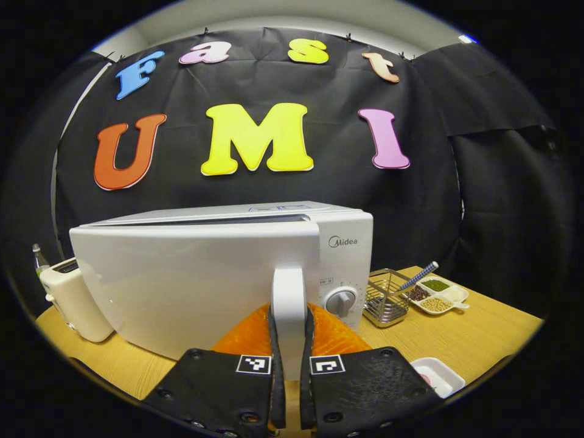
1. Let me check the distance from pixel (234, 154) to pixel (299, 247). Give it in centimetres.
about 49.1 centimetres
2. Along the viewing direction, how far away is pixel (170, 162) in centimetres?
about 48.1 centimetres
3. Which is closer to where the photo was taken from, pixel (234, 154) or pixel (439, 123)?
pixel (234, 154)
